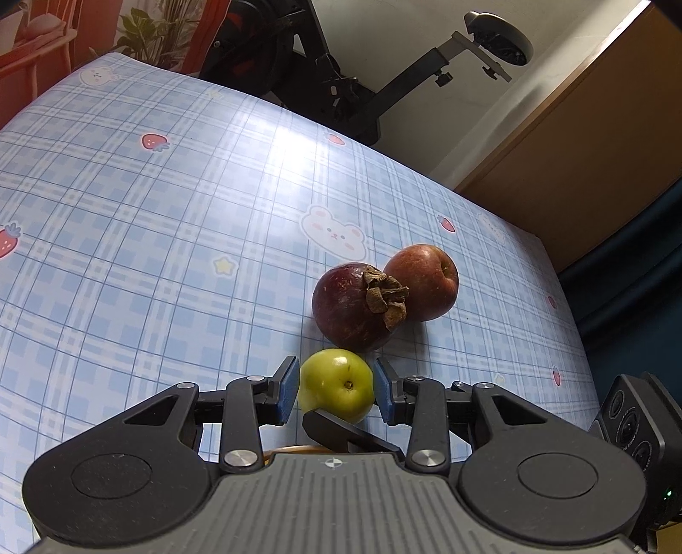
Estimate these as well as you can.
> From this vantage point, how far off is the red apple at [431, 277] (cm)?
22.5 centimeters.
